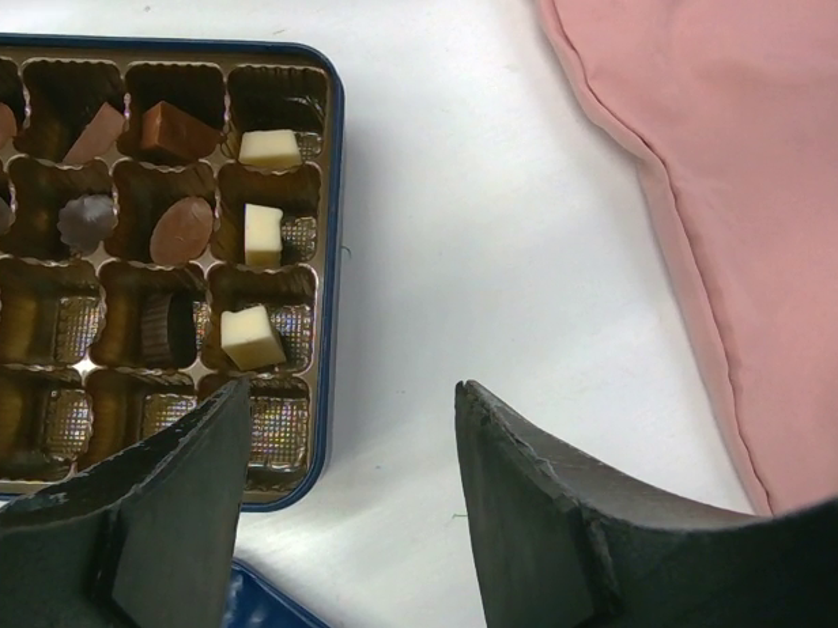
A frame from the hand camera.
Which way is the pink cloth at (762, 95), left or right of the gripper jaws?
Right for the pink cloth at (762, 95).
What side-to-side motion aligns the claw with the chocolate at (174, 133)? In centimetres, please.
That's 7.8 centimetres left.
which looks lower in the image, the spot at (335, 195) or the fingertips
In the image, the fingertips appear lower than the spot at (335, 195).
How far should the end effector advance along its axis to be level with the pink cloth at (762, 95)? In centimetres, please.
Approx. 17.1 centimetres.
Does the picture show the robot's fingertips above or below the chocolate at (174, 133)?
The robot's fingertips appear below the chocolate at (174, 133) in the picture.
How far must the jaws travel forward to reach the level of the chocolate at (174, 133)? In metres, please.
The chocolate at (174, 133) is 0.144 metres ahead.
